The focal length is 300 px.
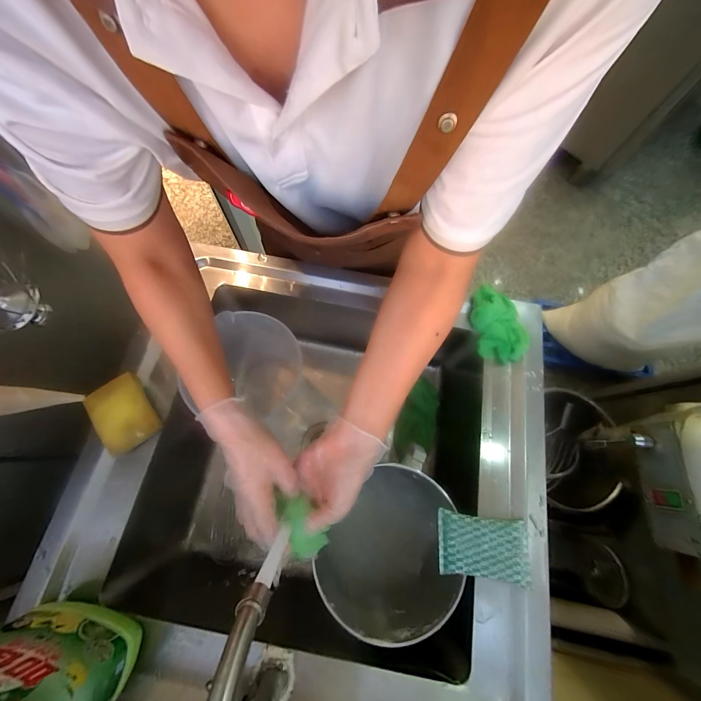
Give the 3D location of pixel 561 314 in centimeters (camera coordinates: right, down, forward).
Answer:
(95.0, -16.0, 133.6)

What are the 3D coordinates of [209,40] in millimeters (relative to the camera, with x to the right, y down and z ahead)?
(-76, -166, 159)

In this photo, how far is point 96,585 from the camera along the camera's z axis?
0.408 meters

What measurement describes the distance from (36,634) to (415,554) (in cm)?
52.3

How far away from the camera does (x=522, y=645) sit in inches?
15.87

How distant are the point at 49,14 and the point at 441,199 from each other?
0.240 m

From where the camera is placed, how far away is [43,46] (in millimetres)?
157

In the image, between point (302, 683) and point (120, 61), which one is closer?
point (120, 61)

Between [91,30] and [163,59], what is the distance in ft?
0.171

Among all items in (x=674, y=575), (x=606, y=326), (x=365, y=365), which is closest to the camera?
(x=365, y=365)

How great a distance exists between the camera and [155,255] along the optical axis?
1.013 ft

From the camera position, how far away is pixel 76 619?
0.354 meters

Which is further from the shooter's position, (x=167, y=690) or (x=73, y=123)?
(x=167, y=690)

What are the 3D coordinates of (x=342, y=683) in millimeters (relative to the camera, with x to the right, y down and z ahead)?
(-11, 431, 384)

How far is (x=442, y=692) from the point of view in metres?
0.382

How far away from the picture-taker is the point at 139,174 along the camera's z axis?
244 millimetres

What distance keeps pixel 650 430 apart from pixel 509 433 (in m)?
0.387

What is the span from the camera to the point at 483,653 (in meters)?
0.398

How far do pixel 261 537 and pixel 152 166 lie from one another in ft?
1.299

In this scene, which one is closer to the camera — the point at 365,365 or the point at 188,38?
the point at 188,38

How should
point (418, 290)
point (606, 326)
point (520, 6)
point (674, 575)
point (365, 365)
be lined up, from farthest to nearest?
point (606, 326) → point (674, 575) → point (365, 365) → point (418, 290) → point (520, 6)

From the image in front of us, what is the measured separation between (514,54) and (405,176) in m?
0.078

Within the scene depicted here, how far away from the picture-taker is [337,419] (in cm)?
33.6
